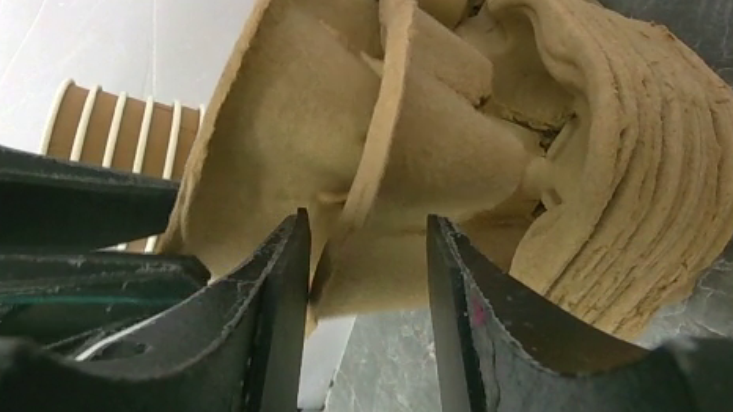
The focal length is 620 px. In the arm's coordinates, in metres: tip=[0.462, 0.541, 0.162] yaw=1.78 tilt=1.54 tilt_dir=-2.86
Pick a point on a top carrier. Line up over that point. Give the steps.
Top carrier: pixel (348, 126)
Going straight down, the gripper lands at: (368, 228)
Error right in the image ≈ 0.018 m, ignoring height (the point only appears left of the landing spot because of the viewpoint)
Error up in the image ≈ 0.014 m
Image right, in the arm's axes = (cos(yaw), sin(yaw)) = (cos(1.78), sin(1.78)) = (-0.208, 0.978)
Image up, in the arm's axes = (-sin(yaw), cos(yaw)) = (-0.978, -0.208)
Move = error right * image right + error up * image up = 0.018 * (-0.208, 0.978) + 0.014 * (-0.978, -0.208) = (-0.017, 0.015) m
New position = tip + move = (0.462, 0.541) + (-0.017, 0.015) = (0.445, 0.556) m
Length of the move = sqrt((-0.017)^2 + 0.015^2) = 0.023 m
Lined up before the move (within 0.02 m)? 0.023 >= 0.02, so no
